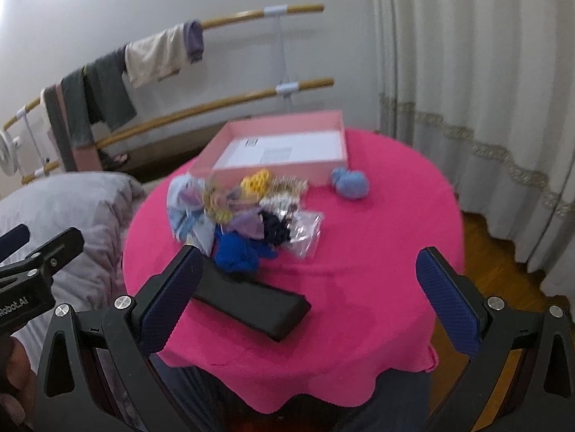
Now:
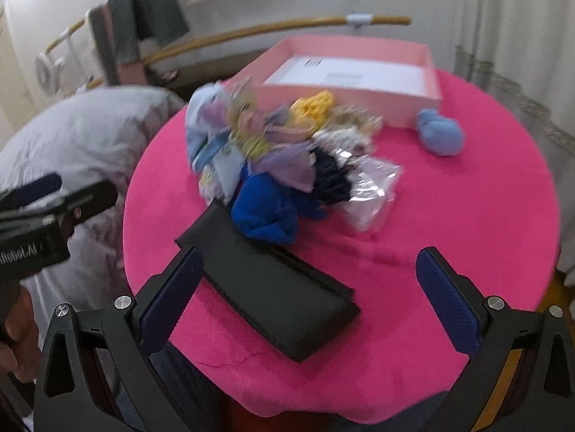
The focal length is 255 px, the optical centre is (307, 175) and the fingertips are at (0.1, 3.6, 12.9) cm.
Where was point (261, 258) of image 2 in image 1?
[240, 285]
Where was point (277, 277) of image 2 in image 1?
[252, 292]
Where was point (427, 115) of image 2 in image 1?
[339, 172]
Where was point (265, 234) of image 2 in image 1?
[240, 268]
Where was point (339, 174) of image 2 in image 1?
[281, 225]
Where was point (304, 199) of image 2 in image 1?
[260, 244]
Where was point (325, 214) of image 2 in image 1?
[276, 254]
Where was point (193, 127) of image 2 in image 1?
[174, 207]
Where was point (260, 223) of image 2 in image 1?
[236, 261]
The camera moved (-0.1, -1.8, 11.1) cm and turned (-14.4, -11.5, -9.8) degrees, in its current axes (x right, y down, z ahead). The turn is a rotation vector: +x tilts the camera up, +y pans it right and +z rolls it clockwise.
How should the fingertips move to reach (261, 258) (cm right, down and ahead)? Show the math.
Match in image 1: (240, 285)
Lens distortion: too large to triangulate
Depth ≈ 16.1 cm
Right of the camera ≈ -3.1 cm
Down from the camera ≈ 5.5 cm
From the fingertips = (right, down, depth) − fingertips = (-3.1, 5.5, 16.1) − (0.1, 3.6, 12.9) = (-3.2, 1.9, 3.2) cm
Is that point where the fingertips would close? no
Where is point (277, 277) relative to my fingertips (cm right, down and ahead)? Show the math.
Match in image 1: (252, 292)
Lens distortion: too large to triangulate
Depth ≈ 15.1 cm
Right of the camera ≈ -1.9 cm
Down from the camera ≈ 6.4 cm
From the fingertips = (right, down, depth) − fingertips = (-1.9, 6.4, 15.1) − (0.1, 3.6, 12.9) = (-2.0, 2.8, 2.2) cm
Is that point where the fingertips would close? no
